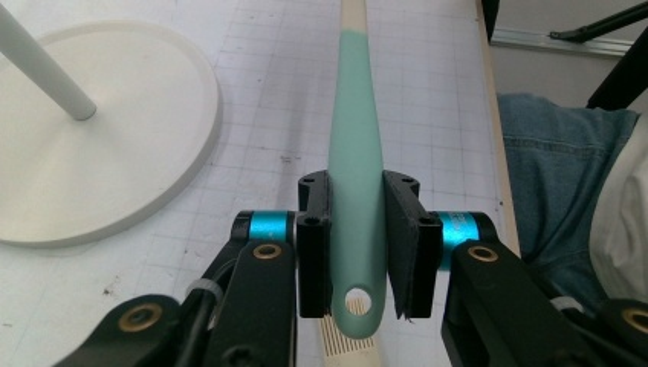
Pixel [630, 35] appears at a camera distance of one thousand one hundred ninety-four millimetres.
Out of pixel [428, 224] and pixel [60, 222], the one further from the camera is pixel [60, 222].
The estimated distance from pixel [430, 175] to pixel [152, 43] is two hundred sixty-two millimetres.
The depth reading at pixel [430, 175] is two hundred fifty millimetres.
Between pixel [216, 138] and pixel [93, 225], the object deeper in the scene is pixel [216, 138].
